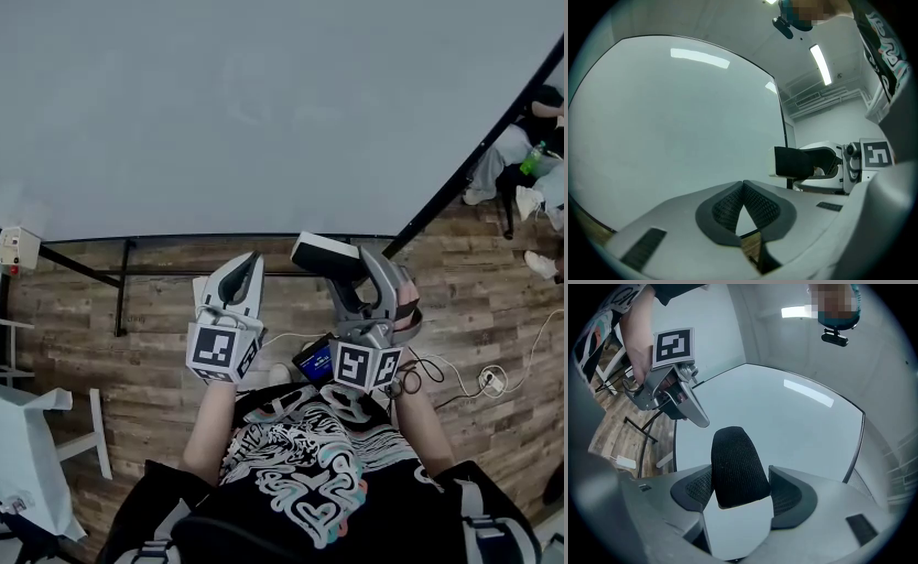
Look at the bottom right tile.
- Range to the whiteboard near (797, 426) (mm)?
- ~257 mm.
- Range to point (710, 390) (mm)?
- ~597 mm.
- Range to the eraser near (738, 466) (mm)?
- ~88 mm.
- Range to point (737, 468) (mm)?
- ~87 mm.
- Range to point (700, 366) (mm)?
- ~1456 mm.
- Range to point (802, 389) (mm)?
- ~373 mm.
